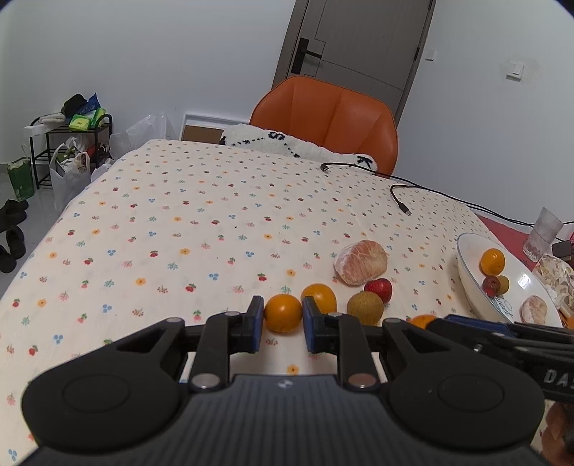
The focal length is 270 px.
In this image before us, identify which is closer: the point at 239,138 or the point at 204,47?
the point at 239,138

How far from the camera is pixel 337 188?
1.320ft

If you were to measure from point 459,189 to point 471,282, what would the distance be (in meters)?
1.13

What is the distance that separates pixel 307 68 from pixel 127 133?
1.11 meters

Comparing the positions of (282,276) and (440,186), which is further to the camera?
(440,186)

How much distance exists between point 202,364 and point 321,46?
1.72 m

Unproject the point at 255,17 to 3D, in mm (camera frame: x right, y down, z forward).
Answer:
(-171, -1291, 1138)

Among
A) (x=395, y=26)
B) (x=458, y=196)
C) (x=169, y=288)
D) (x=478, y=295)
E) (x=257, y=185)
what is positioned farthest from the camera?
(x=395, y=26)

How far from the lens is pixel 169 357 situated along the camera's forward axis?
75mm

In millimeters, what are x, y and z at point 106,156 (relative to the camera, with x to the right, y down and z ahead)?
(-1107, -523, 1333)

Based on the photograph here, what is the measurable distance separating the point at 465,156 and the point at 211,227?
130.7 centimetres

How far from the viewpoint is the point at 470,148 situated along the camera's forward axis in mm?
1012

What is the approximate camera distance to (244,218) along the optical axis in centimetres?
27.2

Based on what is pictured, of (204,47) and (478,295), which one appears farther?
(204,47)

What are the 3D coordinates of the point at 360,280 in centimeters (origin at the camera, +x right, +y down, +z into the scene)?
(6.6, 3.5, 22.7)

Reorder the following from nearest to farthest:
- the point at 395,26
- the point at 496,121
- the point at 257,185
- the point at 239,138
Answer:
1. the point at 257,185
2. the point at 239,138
3. the point at 496,121
4. the point at 395,26

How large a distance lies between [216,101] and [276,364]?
1.63m

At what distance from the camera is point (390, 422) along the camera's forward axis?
0.04 meters

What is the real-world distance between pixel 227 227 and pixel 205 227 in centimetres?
2.2

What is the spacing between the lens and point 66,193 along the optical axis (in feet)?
3.69

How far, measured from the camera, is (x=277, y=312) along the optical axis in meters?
0.16

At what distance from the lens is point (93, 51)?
1.03 metres

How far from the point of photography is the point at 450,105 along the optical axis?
44.29 inches
